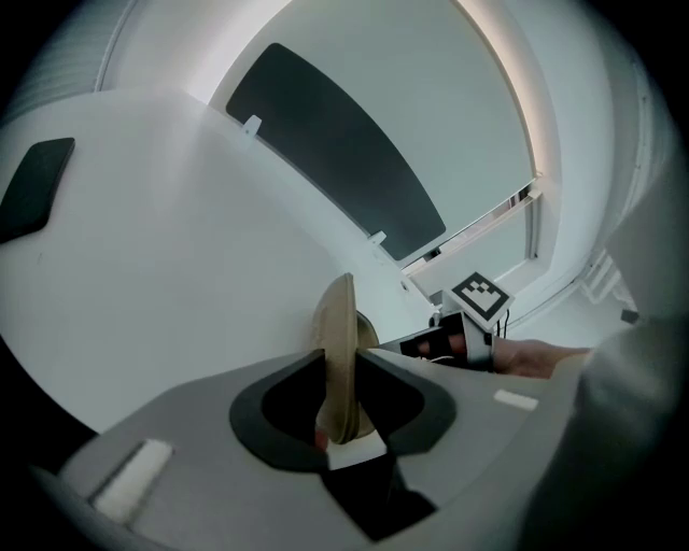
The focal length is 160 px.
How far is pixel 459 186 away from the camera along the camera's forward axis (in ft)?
1.984

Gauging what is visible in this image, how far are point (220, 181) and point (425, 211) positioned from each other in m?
0.565

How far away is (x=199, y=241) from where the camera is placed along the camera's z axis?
14.3 centimetres

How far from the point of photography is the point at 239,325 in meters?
0.139

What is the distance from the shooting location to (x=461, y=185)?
600 millimetres

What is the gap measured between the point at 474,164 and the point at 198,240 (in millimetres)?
942

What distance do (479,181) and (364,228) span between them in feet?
2.081

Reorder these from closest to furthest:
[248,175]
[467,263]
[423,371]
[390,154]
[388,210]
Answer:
[423,371], [248,175], [390,154], [388,210], [467,263]

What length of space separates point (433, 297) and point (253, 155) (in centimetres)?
99.6

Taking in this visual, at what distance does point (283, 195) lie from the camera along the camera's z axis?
31.5 centimetres

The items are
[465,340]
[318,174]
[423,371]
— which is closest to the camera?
[423,371]

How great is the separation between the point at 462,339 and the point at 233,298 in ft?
0.764

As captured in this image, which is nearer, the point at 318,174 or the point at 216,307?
the point at 216,307

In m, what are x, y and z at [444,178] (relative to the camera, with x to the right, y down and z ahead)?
(0.441, -0.415, 0.583)

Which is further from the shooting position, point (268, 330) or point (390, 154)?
point (390, 154)

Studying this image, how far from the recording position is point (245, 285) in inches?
6.51

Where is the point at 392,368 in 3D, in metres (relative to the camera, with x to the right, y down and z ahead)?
(0.026, 0.050, 0.076)

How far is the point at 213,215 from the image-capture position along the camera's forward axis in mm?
170

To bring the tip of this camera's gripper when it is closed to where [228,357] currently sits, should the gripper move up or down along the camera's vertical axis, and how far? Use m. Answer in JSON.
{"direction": "down", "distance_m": 0.021}

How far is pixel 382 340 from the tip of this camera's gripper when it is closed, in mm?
230

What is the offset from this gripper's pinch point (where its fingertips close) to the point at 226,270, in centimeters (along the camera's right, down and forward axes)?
(-13.4, -5.6, 4.5)

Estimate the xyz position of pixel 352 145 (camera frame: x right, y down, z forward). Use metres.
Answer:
(0.027, -0.346, 0.375)

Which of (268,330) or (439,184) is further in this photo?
(439,184)

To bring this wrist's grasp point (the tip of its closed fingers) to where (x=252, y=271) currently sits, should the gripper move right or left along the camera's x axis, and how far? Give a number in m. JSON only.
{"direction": "left", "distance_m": 0.116}

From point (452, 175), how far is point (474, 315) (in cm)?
73.8

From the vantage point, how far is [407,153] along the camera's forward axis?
1.708 feet

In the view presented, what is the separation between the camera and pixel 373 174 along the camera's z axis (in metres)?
0.430
